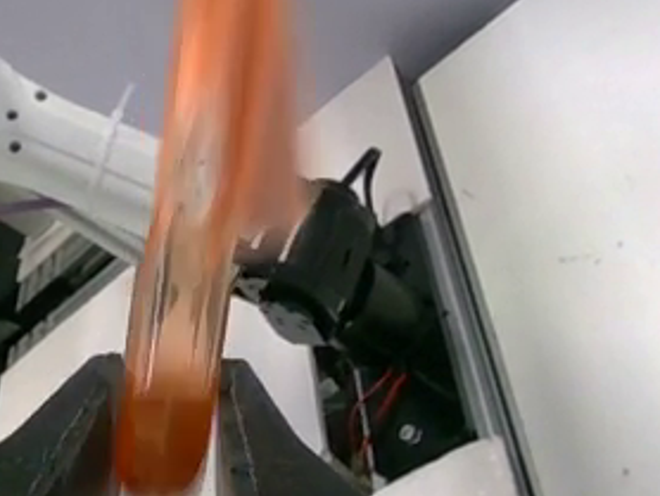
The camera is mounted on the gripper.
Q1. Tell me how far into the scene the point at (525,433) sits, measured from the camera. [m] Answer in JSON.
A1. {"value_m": 0.539}

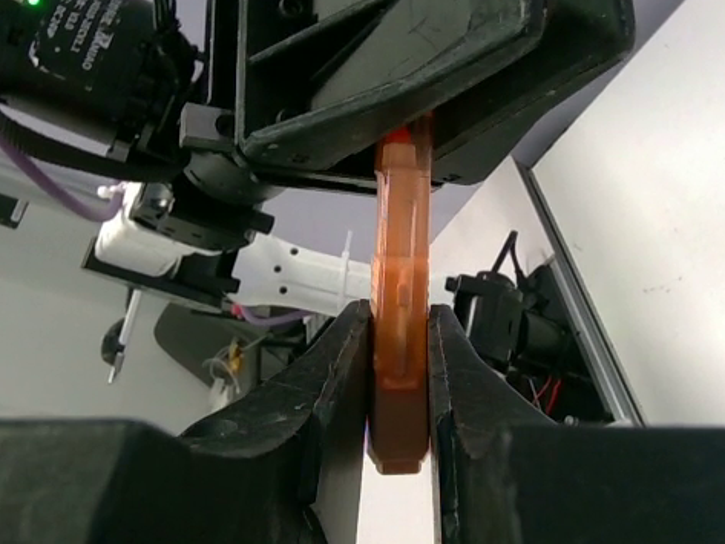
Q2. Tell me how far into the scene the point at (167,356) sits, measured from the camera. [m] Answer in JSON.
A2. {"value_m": 2.943}

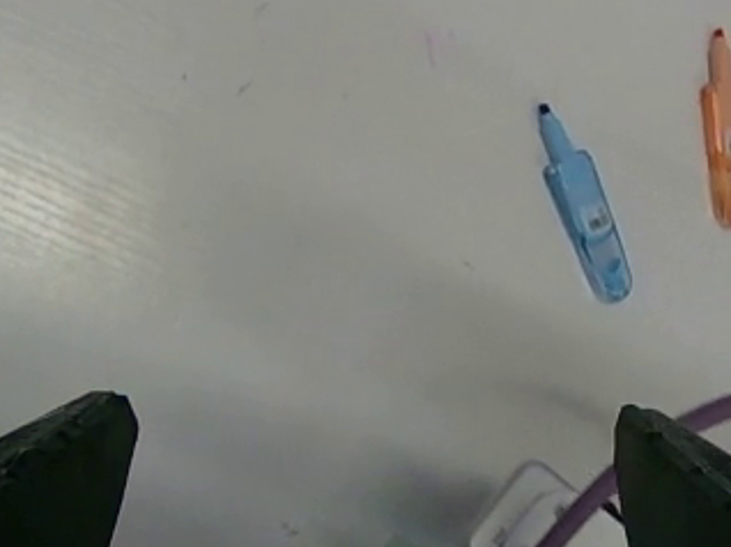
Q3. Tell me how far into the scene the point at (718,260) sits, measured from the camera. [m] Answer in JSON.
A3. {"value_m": 0.523}

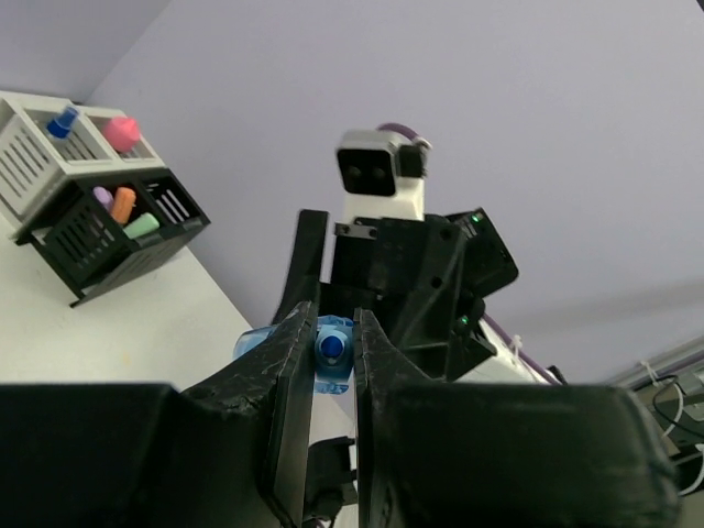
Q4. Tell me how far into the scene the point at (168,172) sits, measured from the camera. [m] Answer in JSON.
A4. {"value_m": 0.661}

